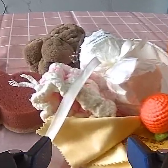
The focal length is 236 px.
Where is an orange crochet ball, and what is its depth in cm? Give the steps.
Location: (160, 112)
Edges: (155, 134), (163, 93)
Span in pixels = √((163 - 155)² + (134 - 93)²) = 42 px
True span ≈ 4.2 cm
Distance from the camera = focal length · true span / span in pixels = 236 · 4.2 / 42 = 23.6 cm
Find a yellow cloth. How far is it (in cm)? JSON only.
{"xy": [97, 143], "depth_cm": 21.1}
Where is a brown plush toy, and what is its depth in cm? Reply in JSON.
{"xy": [56, 47], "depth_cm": 30.8}
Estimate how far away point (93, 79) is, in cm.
23.5
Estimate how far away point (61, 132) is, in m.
0.213
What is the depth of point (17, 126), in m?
0.247
